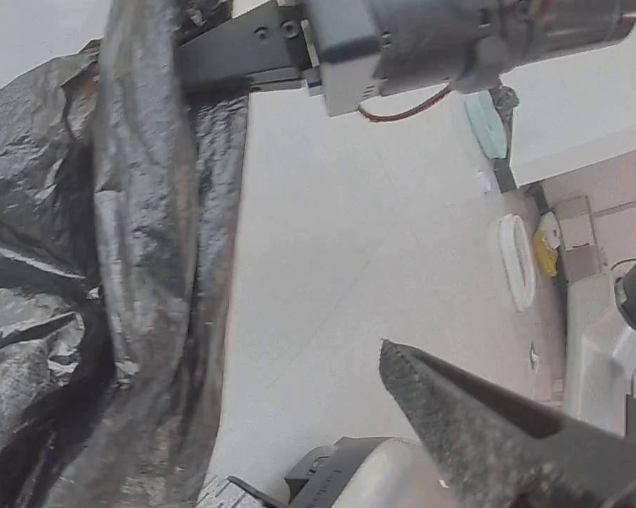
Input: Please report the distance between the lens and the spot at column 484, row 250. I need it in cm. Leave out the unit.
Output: 155.6
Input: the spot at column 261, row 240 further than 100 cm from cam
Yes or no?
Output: No.
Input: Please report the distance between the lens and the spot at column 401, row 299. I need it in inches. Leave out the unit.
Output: 36.3
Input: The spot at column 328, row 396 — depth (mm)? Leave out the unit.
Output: 672
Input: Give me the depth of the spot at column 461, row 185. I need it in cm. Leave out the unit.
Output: 145.7
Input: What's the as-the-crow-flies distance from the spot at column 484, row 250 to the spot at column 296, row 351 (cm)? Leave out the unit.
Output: 119.1
